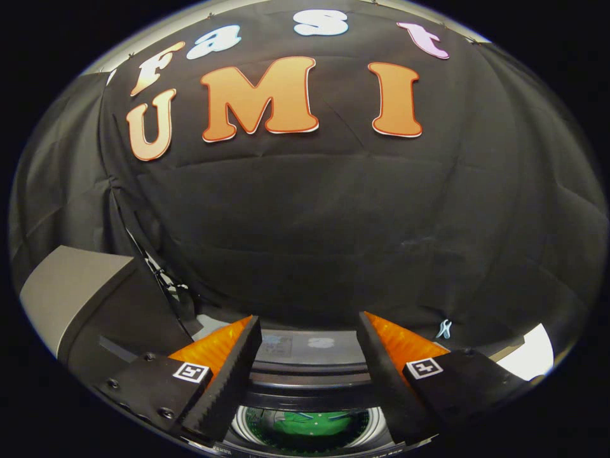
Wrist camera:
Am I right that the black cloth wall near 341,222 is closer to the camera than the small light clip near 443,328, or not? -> Yes.
